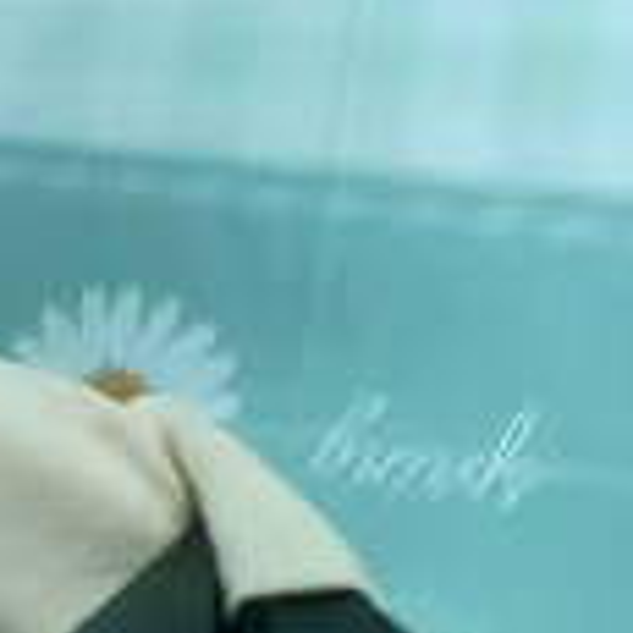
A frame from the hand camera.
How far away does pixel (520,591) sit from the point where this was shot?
about 54.3 cm

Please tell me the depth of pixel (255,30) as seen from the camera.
about 63.4 cm

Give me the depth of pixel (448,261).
about 58.6 cm

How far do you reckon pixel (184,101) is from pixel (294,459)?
about 19.0 cm

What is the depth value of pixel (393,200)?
about 59.9 cm

